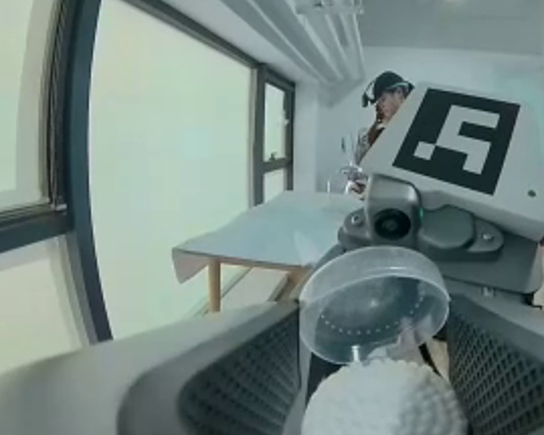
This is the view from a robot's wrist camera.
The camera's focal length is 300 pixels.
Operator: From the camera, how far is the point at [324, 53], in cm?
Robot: 267.9 cm.
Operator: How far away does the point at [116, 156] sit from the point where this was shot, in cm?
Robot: 127.4 cm.
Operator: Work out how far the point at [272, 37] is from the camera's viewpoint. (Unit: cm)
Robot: 183.0 cm.
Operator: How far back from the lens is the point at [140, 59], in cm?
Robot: 128.8 cm.
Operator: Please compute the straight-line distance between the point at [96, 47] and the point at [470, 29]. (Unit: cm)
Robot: 428.2 cm.
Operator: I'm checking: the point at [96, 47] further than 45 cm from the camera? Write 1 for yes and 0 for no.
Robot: 1
